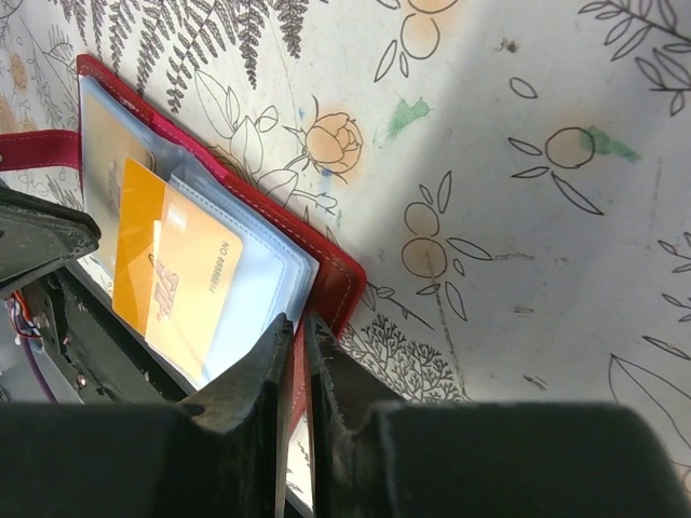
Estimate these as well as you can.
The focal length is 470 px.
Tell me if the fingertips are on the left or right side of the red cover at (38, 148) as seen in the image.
right
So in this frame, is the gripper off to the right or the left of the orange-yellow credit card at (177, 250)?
right
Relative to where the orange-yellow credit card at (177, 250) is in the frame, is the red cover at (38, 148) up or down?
up
